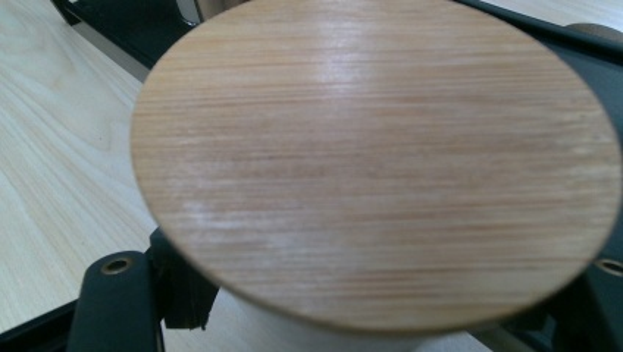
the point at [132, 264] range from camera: 7.3 centimeters.
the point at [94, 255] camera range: 15.0 centimeters.
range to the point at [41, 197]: 16.9 centimeters.
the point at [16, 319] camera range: 13.5 centimeters.
